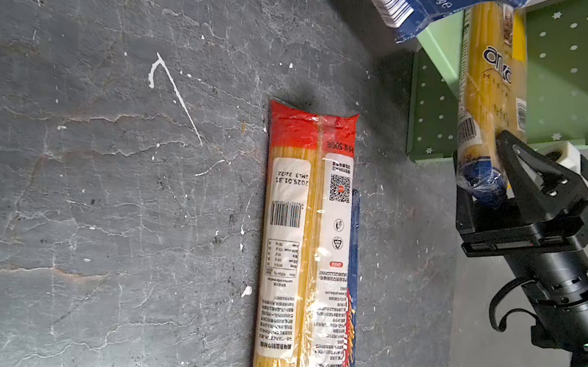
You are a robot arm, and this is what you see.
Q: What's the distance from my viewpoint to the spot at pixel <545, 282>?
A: The distance between the lens and the spot at pixel <545, 282> is 34 cm.
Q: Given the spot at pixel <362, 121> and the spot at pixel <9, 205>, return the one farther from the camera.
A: When the spot at pixel <362, 121> and the spot at pixel <9, 205> are compared by camera distance, the farther is the spot at pixel <362, 121>.
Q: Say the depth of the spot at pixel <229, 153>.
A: The distance from the camera to the spot at pixel <229, 153> is 28 cm.
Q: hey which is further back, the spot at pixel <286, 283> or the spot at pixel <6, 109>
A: Measured from the camera, the farther of the spot at pixel <286, 283> and the spot at pixel <6, 109> is the spot at pixel <286, 283>.
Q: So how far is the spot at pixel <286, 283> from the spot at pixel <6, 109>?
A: Between the spot at pixel <286, 283> and the spot at pixel <6, 109>, the distance is 23 cm.
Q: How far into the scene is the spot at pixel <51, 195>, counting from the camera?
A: The distance from the camera to the spot at pixel <51, 195> comes out to 17 cm.
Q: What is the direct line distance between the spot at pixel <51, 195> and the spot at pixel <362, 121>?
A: The spot at pixel <362, 121> lies at a distance from the spot at pixel <51, 195> of about 38 cm.
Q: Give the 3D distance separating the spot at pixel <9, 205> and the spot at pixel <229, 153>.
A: A string stretched from the spot at pixel <9, 205> to the spot at pixel <229, 153> would measure 16 cm.
